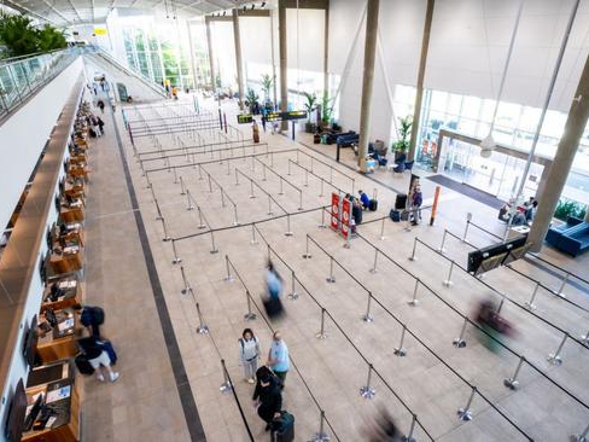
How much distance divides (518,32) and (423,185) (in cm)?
689

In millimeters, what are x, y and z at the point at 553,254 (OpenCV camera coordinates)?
(8286, 1060, 11450)

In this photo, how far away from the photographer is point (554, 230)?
459 inches

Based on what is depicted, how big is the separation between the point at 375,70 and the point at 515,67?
27.4 ft

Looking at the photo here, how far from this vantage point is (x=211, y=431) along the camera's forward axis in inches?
247

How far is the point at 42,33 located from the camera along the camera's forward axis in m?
19.5

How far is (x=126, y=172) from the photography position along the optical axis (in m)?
19.2

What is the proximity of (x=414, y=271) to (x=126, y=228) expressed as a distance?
999 centimetres

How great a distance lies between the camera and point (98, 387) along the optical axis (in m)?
7.15

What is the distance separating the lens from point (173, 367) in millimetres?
7508

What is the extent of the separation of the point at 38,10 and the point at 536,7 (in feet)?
133

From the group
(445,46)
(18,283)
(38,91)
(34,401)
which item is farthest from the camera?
(445,46)

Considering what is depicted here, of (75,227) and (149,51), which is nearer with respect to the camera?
(75,227)

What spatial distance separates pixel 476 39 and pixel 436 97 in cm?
327

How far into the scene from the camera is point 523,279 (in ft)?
33.3

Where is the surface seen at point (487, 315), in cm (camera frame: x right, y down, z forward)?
(465, 228, 868)

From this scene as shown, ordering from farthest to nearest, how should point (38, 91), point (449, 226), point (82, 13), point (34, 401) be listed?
1. point (82, 13)
2. point (449, 226)
3. point (38, 91)
4. point (34, 401)

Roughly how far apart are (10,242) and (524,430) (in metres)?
11.2

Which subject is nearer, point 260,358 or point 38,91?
point 260,358

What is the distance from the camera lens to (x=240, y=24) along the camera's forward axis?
37.5m

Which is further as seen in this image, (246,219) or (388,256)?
(246,219)

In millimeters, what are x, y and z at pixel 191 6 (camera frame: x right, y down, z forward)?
(-10871, -22672, 38836)

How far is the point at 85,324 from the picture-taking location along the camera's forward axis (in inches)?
295
